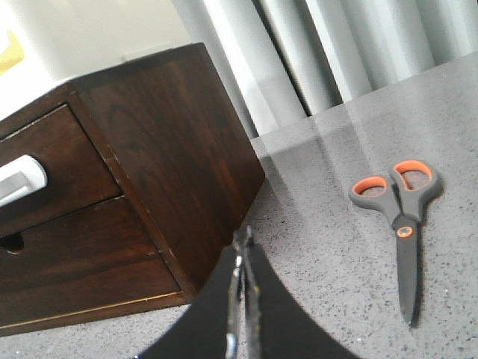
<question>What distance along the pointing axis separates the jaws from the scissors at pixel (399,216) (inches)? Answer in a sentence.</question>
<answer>Only counting the approach direction, the scissors at pixel (399,216) are forward of the fingertip plane by 6.3 in.</answer>
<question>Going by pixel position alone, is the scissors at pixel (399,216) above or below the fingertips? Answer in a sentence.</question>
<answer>In the picture, the scissors at pixel (399,216) is above the fingertips.</answer>
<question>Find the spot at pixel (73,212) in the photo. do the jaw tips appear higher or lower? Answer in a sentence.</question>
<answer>In the photo, the jaw tips appear lower than the spot at pixel (73,212).</answer>
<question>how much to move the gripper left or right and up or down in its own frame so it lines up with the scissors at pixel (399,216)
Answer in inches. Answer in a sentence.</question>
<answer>The sideways and vertical offset from the gripper's axis to the scissors at pixel (399,216) is 5.0 in to the right and 2.6 in down.</answer>
